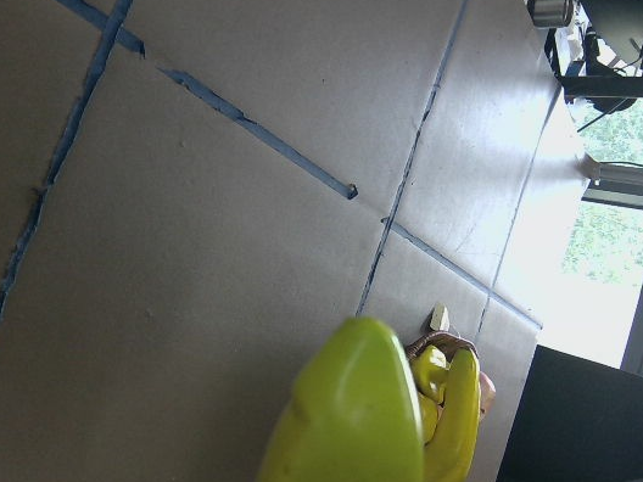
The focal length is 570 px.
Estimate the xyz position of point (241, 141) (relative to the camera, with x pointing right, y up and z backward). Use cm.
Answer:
(-6.3, 7.9, -44.8)

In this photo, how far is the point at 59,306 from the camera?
13.82 inches

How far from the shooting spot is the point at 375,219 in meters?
0.635

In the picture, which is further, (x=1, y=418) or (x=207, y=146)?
(x=207, y=146)

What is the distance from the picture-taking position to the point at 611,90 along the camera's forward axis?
1.141 m

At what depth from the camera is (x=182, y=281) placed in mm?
428

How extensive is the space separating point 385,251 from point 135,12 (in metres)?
0.400

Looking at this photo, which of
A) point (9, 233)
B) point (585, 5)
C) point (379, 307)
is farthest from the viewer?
point (585, 5)

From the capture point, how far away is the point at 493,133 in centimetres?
85.2

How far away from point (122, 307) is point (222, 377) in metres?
0.132

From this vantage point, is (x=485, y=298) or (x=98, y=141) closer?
(x=98, y=141)

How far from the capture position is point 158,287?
0.412 m

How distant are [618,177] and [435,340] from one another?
2.687ft

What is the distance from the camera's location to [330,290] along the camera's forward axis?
59.0 centimetres

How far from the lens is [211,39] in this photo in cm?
40.3

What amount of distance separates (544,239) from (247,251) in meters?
0.879

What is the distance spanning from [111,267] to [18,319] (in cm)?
6.6

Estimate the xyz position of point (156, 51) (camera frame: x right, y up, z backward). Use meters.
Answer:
(-0.109, 0.125, -0.370)

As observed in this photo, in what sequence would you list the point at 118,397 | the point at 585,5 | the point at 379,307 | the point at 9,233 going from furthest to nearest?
the point at 585,5 → the point at 379,307 → the point at 118,397 → the point at 9,233

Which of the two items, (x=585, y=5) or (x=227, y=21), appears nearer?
(x=227, y=21)

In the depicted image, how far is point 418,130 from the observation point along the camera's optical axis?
66.9cm

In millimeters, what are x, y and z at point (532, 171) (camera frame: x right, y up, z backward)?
(378, 126, -1030)

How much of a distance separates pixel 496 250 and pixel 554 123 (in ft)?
0.975
